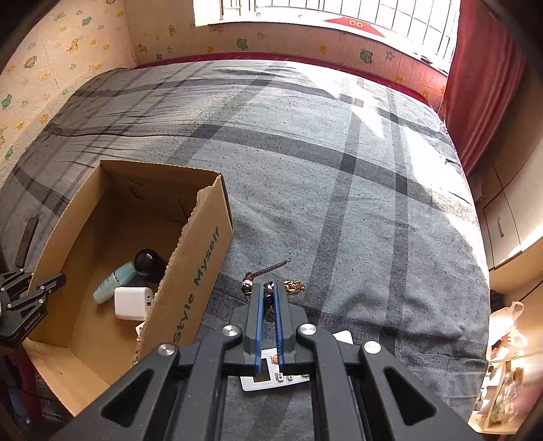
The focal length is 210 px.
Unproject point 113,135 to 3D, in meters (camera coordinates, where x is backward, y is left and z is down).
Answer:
(-0.451, 0.469, -0.305)

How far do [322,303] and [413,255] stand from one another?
17.0 cm

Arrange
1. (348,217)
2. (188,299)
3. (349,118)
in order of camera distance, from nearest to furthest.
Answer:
(188,299) < (348,217) < (349,118)

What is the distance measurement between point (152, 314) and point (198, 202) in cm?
10.1

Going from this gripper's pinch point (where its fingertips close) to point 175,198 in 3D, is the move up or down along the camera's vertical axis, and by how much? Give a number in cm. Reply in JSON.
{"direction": "up", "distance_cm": 8.5}

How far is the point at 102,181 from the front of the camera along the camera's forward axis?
0.774 ft

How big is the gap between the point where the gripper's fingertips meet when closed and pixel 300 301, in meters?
0.13

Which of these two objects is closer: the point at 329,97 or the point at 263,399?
the point at 263,399

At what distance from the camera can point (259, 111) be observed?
0.45m

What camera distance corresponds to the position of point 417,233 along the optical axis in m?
0.29

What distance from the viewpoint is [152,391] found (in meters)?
0.04

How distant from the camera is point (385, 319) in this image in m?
0.23

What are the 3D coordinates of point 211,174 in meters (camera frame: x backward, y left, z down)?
(-0.200, 0.057, -0.062)

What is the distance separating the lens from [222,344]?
2.75 inches

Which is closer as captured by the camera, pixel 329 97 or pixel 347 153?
pixel 347 153

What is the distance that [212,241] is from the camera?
0.22 m

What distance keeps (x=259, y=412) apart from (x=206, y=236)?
21.1cm

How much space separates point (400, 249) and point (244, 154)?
0.32m

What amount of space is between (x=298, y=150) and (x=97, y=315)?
45.4cm

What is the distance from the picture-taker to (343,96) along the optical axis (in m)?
0.49

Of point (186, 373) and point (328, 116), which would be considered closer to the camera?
point (186, 373)

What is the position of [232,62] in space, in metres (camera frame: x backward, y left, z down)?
(-0.634, 0.147, -0.716)

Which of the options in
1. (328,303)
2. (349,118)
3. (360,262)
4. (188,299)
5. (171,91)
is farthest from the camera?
(171,91)

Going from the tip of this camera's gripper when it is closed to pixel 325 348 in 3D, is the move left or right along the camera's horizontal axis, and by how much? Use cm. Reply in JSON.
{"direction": "right", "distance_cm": 2.0}

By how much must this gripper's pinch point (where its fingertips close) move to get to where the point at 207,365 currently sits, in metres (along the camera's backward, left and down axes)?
(0.071, 0.021, 0.007)

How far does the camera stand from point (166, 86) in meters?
0.57

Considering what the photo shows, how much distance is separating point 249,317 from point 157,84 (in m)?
0.93
